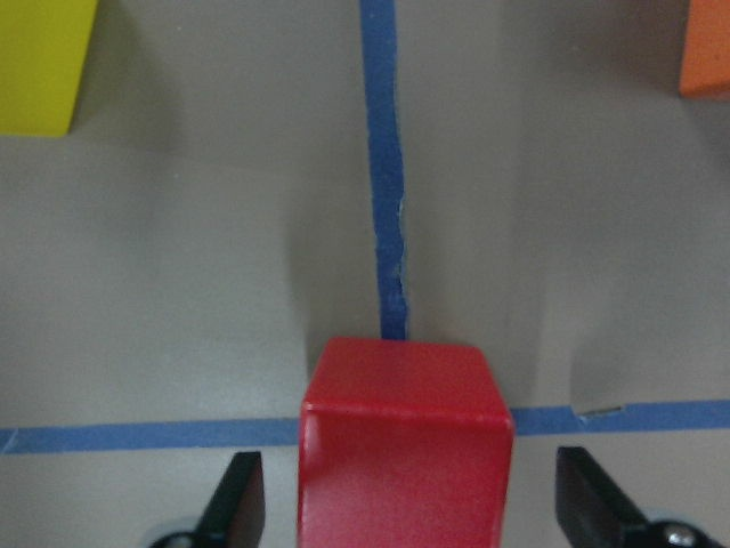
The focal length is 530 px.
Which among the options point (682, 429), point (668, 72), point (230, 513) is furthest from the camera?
point (682, 429)

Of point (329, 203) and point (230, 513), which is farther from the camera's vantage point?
point (329, 203)

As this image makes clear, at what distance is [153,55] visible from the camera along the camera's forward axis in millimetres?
155

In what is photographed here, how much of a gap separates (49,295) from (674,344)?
0.20 m

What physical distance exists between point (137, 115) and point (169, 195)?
2.5 cm

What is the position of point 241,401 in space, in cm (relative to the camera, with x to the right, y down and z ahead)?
(-4.2, 4.2, 17.7)

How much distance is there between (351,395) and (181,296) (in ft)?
0.24

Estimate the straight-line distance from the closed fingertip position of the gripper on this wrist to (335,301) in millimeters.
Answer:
54

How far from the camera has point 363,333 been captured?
16.9 centimetres

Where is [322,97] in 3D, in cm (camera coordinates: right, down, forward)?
(-1.3, -5.1, 15.5)

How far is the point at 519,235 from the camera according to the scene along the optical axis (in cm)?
15.9

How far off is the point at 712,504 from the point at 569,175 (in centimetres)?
11.9

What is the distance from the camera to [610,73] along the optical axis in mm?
148

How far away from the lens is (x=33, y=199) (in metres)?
0.17

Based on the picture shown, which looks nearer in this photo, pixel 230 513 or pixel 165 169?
pixel 230 513

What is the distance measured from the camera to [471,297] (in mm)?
164

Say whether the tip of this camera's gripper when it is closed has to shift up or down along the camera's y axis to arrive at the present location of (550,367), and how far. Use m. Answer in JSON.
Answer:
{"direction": "up", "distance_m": 0.028}

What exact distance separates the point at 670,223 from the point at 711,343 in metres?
0.04

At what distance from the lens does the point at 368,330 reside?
0.552 feet

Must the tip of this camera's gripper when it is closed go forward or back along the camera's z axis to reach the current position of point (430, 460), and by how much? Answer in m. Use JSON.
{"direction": "back", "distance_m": 0.036}

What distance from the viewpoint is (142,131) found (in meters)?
0.16

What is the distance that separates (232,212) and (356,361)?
0.197 ft

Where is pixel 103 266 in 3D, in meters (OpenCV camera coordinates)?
(-0.085, -0.002, 0.170)

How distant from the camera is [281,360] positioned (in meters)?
0.17

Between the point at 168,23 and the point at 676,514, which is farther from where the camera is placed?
the point at 676,514

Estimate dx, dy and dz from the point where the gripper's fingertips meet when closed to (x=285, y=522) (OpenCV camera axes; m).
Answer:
(-0.040, 0.029, 0.024)

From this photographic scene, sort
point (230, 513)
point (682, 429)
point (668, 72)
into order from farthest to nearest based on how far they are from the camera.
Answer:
point (682, 429) → point (668, 72) → point (230, 513)
